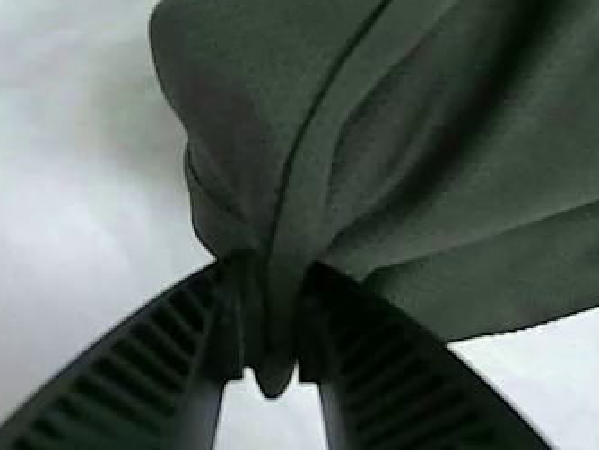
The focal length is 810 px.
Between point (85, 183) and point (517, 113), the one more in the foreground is point (517, 113).
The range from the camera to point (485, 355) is 20.3 cm.
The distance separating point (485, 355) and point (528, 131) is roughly 7.1 cm.
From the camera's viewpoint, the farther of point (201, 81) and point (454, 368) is point (201, 81).
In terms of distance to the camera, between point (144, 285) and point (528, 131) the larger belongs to point (144, 285).
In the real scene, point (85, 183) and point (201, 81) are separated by 5.0 cm, point to point.
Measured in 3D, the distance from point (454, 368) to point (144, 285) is 10.2 cm.
